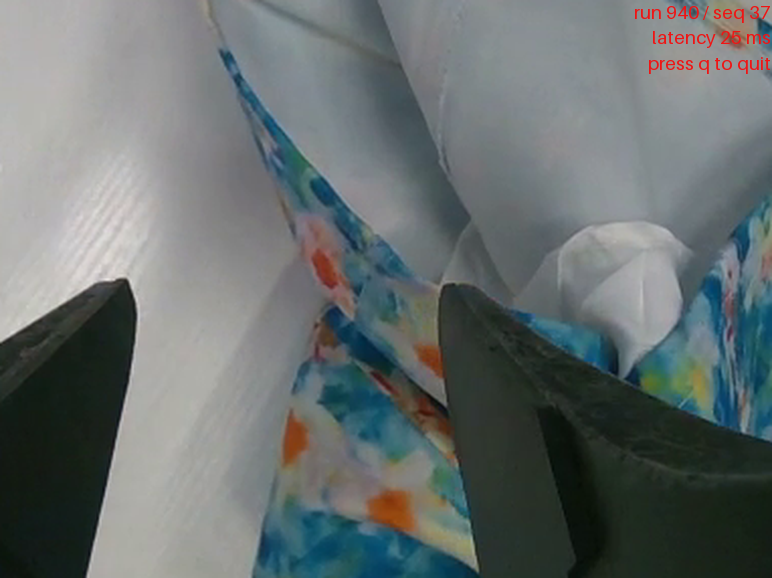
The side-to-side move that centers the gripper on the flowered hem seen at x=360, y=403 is 0.019 meters right.
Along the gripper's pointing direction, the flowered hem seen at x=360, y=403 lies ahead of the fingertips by 0.016 meters.
